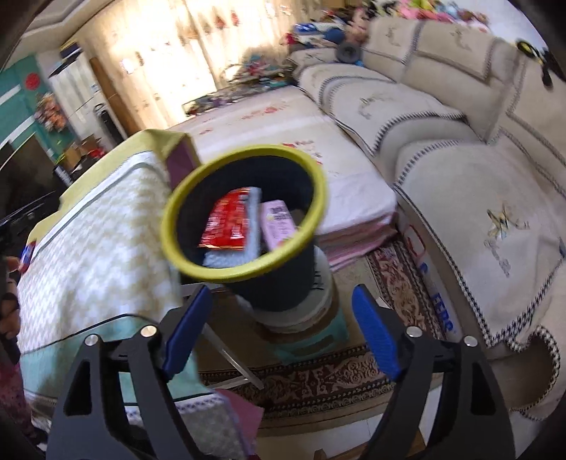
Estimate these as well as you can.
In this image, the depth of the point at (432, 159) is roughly fifty-two centimetres.
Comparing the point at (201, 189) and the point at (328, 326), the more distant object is the point at (328, 326).
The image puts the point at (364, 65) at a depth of one hundred thirty-seven centimetres.
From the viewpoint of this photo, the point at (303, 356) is sixty centimetres away.
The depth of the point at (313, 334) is forty-seven centimetres.
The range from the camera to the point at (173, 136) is forty-seven centimetres.
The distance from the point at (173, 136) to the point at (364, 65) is one hundred seventy-eight centimetres.
